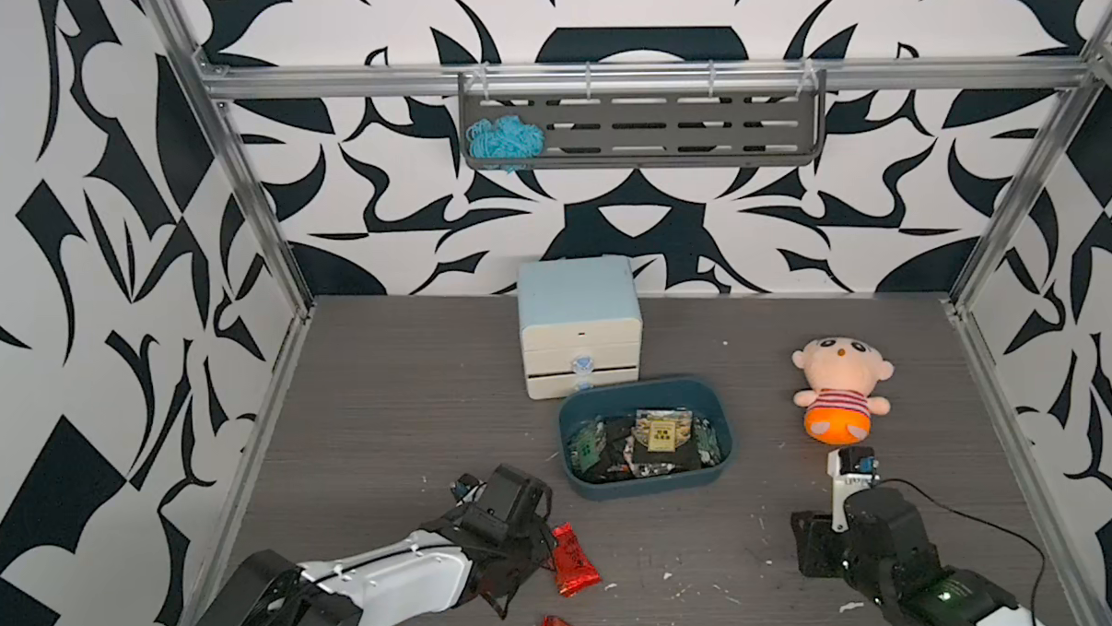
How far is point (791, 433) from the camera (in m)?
1.038
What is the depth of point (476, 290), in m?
1.247
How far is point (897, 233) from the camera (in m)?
1.172
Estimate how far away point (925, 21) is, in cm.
89.8
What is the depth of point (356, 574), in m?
0.528
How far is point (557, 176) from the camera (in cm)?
108.8
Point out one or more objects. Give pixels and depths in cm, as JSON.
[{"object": "pink plush doll", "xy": [840, 403], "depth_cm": 101.4}, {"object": "blue white drawer box", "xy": [582, 322], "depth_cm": 98.4}, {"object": "blue crocheted cloth", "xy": [508, 140], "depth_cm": 92.5}]
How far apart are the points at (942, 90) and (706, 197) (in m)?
0.358
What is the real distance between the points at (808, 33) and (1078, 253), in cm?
49.3
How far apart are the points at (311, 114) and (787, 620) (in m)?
0.943
